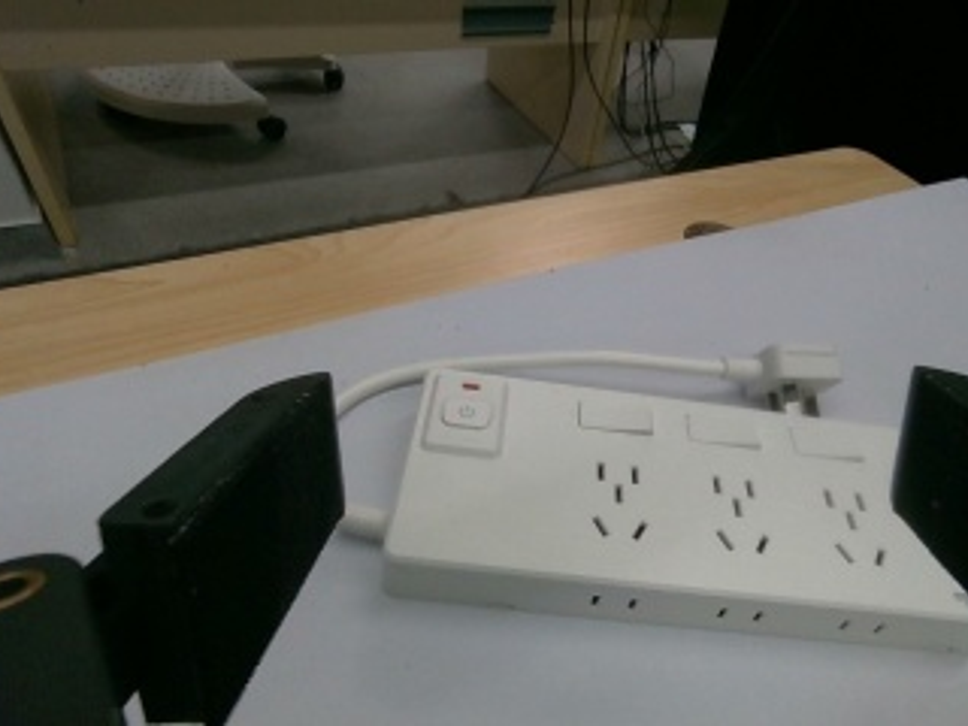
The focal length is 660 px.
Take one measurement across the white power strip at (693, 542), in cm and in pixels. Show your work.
Physical size ≈ 8.7 cm
Endpoints: (684, 625), (709, 406)
Apparent size = √((709 - 684)² + (625 - 406)²) = 220 px
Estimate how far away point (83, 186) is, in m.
1.398
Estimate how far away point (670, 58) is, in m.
1.807
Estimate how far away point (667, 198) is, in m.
0.481
